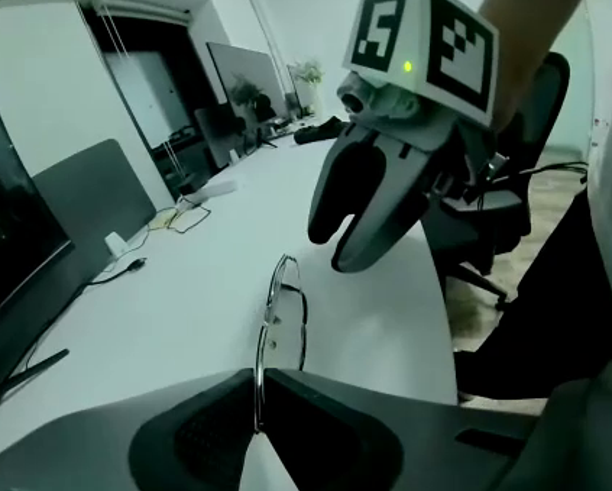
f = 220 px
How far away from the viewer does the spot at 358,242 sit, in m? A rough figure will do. 0.14 m.
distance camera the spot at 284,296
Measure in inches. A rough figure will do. 9 in.
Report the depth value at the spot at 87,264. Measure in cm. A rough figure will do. 32 cm.
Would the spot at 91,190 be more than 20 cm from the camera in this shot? Yes.
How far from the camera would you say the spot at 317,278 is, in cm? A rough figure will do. 23 cm.
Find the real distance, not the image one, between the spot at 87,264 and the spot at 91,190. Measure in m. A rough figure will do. 0.17 m.
